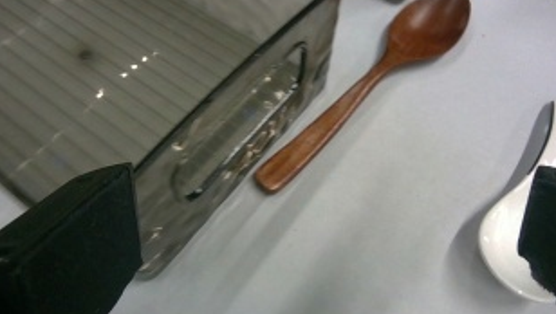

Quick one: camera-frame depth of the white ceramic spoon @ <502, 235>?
180 mm

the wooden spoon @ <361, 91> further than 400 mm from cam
no

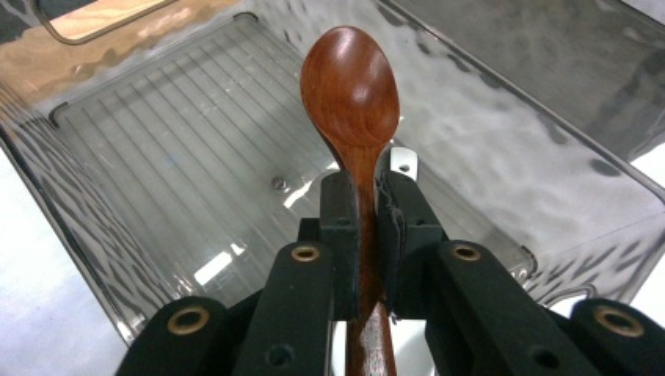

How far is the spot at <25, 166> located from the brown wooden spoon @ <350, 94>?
107 mm

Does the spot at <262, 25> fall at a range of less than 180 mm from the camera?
no

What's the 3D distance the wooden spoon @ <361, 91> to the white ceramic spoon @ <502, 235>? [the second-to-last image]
104 mm

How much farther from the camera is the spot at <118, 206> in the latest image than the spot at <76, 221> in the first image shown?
112 mm

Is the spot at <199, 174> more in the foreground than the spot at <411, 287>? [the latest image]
no

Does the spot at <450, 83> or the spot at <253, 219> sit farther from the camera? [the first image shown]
the spot at <450, 83>

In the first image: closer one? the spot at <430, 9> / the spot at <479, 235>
the spot at <479, 235>

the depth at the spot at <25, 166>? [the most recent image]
106 mm

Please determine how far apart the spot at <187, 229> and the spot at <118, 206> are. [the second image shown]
40 mm

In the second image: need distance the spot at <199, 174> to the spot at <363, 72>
114 mm

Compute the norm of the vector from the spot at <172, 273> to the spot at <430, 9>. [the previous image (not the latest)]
216 mm

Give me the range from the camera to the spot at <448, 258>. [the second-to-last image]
184 mm

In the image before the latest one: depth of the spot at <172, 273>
181 mm

